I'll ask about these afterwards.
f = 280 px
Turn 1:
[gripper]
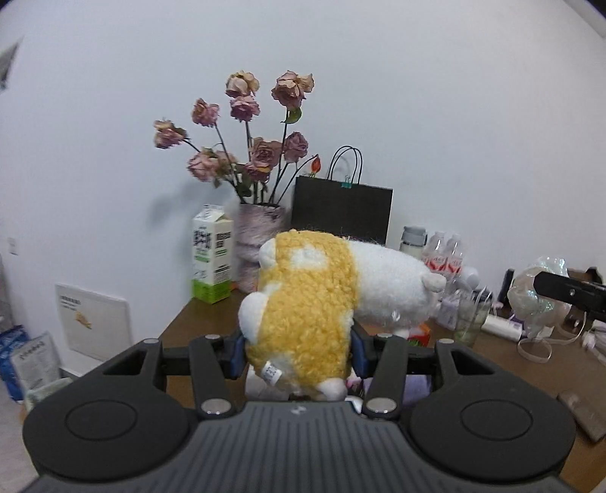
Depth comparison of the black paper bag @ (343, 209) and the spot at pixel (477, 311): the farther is the black paper bag @ (343, 209).
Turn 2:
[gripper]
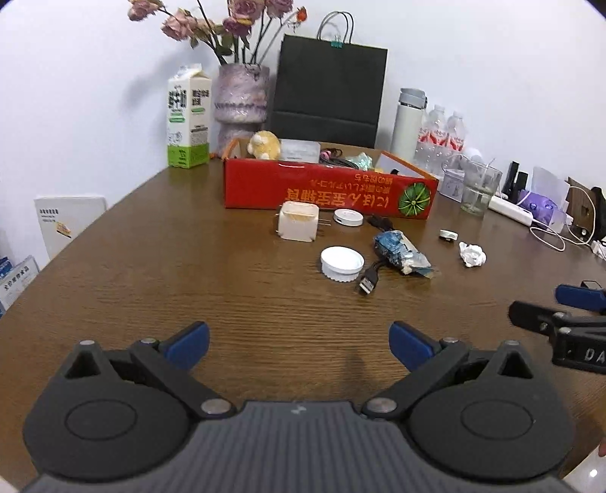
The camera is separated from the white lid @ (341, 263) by 259 millimeters.
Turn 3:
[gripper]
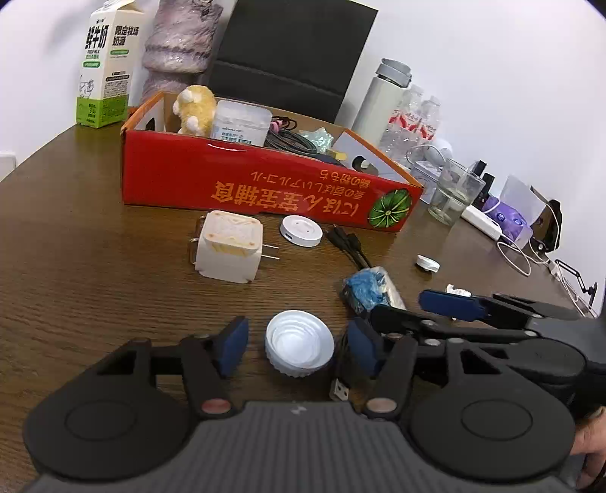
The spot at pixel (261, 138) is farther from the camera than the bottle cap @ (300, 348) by 149 millimeters.
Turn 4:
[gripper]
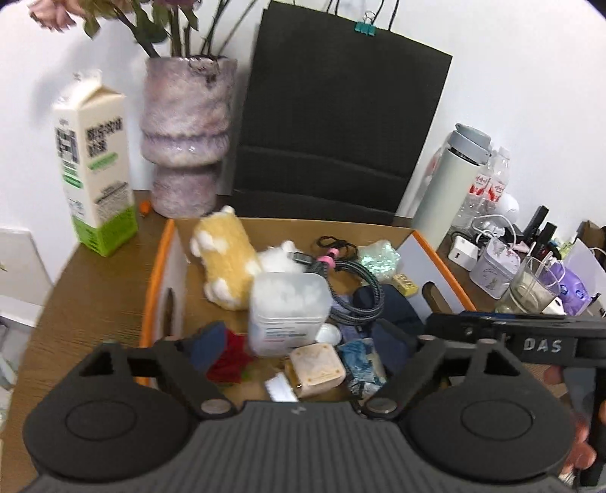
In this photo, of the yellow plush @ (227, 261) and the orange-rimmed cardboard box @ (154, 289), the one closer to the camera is the orange-rimmed cardboard box.
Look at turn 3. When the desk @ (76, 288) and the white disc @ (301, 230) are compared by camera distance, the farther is the white disc.
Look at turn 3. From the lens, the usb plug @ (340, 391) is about 143 millimeters away.
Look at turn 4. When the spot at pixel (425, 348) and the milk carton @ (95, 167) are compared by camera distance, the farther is the milk carton @ (95, 167).
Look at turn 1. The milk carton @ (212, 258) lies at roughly 628 millimeters from the camera.
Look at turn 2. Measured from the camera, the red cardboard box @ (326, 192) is 385 millimeters away.
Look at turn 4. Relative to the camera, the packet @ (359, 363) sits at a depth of 239 millimeters.
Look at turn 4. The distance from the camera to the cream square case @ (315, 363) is 233 millimeters.
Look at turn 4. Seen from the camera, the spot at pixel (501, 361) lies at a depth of 72 millimeters.
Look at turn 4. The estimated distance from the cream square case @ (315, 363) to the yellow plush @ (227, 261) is 126 millimeters.
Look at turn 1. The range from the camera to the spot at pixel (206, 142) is 770 millimeters.
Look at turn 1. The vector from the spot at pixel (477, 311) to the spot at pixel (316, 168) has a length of 492 millimeters.
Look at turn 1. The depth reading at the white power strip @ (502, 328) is 601 millimeters.
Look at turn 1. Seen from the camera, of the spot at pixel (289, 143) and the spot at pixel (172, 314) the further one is the spot at pixel (172, 314).
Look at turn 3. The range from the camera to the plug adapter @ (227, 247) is 177 millimeters.
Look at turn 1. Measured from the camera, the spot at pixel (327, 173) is 784 millimeters away.
